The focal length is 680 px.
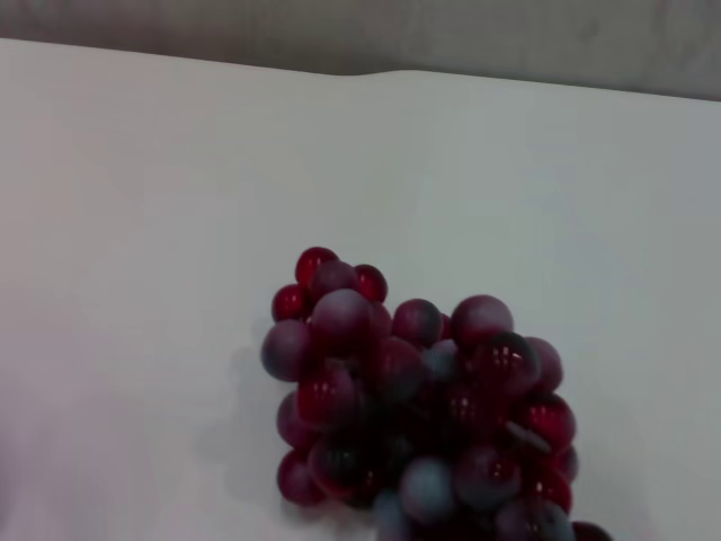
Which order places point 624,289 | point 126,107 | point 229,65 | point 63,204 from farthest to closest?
point 229,65
point 126,107
point 63,204
point 624,289

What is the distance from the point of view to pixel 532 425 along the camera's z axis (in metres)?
0.19

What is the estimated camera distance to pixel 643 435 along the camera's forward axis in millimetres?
247

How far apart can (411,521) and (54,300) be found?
189 mm

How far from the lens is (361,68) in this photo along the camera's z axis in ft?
1.71

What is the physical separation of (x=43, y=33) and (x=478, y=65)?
1.141 ft

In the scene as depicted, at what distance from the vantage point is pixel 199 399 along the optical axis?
9.91 inches

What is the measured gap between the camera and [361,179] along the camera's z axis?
38.4cm

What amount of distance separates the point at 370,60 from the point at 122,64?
17.9 cm

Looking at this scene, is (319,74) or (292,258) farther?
(319,74)

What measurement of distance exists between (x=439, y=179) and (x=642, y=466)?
0.657 feet

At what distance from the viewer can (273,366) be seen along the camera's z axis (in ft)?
0.67

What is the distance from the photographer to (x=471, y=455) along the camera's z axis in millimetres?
177

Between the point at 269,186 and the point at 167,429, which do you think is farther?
the point at 269,186

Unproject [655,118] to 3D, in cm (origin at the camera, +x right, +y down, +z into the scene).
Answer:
(19.1, -10.2, 45.7)

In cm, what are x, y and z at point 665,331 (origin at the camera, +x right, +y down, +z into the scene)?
(12.7, 2.5, 29.3)

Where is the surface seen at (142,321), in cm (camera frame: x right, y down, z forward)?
(-9.3, 2.1, 28.4)

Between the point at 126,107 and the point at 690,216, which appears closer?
the point at 690,216

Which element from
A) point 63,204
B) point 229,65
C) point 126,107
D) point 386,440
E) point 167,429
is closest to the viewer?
point 386,440

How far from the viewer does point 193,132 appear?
1.378ft

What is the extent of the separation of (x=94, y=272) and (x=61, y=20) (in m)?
0.33

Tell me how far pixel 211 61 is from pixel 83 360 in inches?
13.41

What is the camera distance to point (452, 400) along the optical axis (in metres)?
0.19
